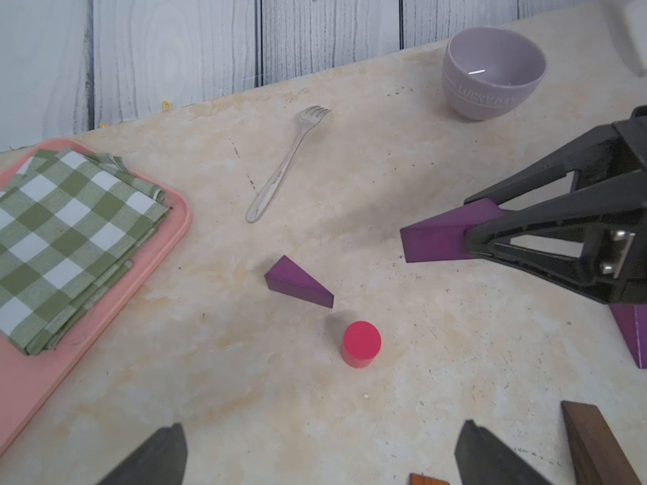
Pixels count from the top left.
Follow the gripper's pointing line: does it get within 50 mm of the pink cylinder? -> Nope.
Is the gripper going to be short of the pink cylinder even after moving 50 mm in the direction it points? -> Yep.
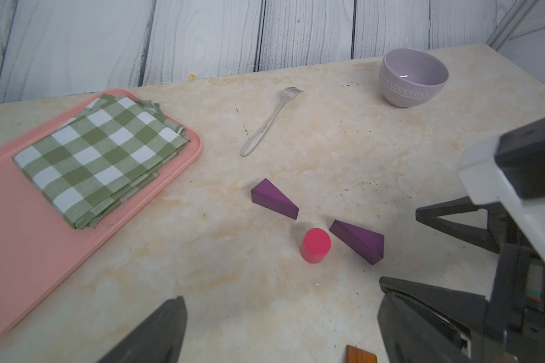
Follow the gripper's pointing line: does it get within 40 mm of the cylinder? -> Nope.
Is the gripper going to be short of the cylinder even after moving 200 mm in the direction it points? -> Nope.
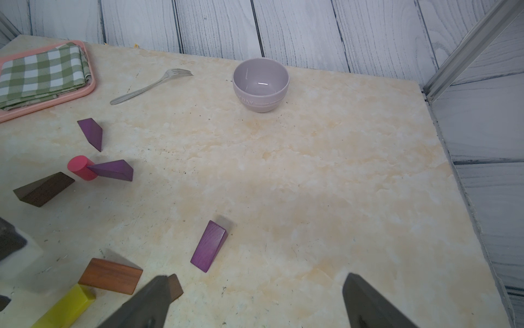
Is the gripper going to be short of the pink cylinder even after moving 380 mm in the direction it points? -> Nope.
